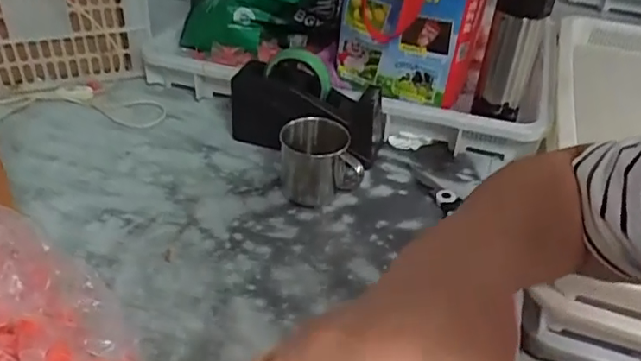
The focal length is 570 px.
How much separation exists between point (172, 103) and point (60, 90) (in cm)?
16.5

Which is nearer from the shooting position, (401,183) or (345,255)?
(345,255)

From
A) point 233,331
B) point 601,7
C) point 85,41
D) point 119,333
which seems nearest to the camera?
point 119,333

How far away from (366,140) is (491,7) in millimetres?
236

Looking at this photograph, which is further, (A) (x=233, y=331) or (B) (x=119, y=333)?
(A) (x=233, y=331)

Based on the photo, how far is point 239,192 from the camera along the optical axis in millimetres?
702

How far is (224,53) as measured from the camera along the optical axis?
87.6 cm

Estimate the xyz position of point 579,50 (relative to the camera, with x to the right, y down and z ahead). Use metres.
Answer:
(0.462, -0.232, 1.009)

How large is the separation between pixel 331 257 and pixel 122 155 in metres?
0.324

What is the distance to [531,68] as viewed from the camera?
0.747m

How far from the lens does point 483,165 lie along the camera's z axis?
0.768m

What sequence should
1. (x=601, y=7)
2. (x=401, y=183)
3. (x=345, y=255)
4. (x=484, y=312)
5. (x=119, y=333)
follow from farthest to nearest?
(x=601, y=7) > (x=401, y=183) > (x=345, y=255) > (x=119, y=333) > (x=484, y=312)

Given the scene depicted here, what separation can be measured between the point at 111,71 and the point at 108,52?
0.034 m

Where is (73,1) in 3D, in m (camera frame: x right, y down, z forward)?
(-0.357, -0.260, 0.819)

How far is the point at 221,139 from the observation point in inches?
31.02

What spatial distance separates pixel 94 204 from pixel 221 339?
26.0 centimetres

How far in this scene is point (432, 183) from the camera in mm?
730

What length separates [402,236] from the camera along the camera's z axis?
65.2 centimetres

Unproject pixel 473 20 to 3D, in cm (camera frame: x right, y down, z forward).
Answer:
(19.6, -20.5, 72.2)

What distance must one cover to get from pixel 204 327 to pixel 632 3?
47.38 inches

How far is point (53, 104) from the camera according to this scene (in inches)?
32.94

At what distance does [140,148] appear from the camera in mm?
757
